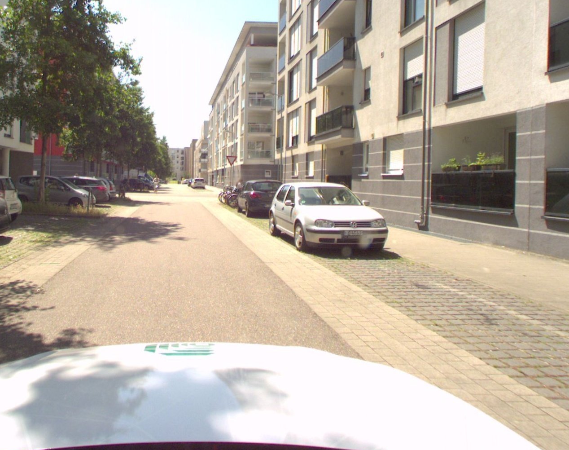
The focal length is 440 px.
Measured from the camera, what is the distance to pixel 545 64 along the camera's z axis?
10091 millimetres

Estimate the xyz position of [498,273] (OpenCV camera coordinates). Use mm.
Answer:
(3153, 696, 8003)

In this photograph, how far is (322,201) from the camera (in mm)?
11407

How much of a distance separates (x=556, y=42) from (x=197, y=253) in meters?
8.18

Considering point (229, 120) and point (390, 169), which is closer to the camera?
point (390, 169)

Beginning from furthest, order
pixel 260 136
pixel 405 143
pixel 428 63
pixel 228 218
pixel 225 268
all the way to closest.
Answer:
pixel 260 136, pixel 228 218, pixel 405 143, pixel 428 63, pixel 225 268

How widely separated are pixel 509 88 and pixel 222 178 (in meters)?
60.1

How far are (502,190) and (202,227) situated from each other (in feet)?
24.9

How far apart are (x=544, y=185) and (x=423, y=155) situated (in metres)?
4.17

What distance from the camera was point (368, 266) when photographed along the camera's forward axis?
26.5ft

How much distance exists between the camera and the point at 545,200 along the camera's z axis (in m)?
10.3

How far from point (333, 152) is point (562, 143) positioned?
12.7m

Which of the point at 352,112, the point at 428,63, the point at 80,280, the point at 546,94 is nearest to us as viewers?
the point at 80,280

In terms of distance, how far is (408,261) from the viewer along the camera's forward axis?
866 cm

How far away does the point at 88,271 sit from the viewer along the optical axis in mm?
6591

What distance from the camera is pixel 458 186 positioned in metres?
13.1

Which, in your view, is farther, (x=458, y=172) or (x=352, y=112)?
(x=352, y=112)

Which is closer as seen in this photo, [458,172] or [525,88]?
[525,88]

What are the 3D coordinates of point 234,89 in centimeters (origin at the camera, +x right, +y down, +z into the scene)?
(-651, -1703, 5438)

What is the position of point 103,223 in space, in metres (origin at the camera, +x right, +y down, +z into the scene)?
(-6.05, 0.03, 13.67)

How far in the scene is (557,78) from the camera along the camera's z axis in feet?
32.4

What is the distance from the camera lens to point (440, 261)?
29.3 ft

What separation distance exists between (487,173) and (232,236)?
6.22 m
